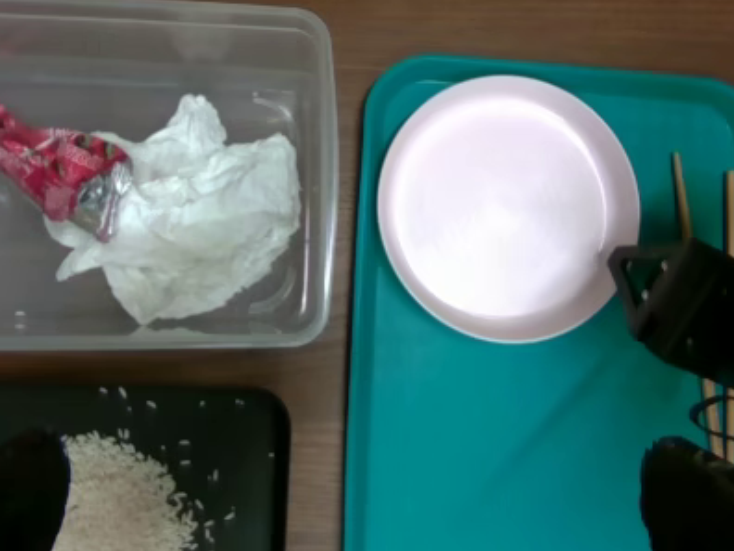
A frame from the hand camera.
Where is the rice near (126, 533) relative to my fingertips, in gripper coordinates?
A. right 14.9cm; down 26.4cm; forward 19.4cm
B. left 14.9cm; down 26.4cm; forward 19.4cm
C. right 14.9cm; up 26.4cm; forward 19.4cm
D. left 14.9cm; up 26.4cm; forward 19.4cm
B. left 14.9cm; down 26.4cm; forward 19.4cm
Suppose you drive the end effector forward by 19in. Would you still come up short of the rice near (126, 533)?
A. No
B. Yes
A. No
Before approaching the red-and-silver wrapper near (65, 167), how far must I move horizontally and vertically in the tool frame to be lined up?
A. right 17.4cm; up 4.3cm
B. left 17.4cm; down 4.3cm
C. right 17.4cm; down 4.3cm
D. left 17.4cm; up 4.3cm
B. left 17.4cm; down 4.3cm
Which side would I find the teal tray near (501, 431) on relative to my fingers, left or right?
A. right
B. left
A. right
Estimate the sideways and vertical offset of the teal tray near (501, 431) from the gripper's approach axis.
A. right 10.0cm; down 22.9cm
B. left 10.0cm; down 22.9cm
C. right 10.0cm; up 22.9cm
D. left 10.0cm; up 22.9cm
A. right 10.0cm; down 22.9cm
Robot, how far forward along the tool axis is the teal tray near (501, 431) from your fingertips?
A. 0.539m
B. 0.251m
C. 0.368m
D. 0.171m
B. 0.251m
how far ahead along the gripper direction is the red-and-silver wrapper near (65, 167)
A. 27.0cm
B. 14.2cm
A. 27.0cm
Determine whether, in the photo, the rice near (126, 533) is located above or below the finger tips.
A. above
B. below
B. below
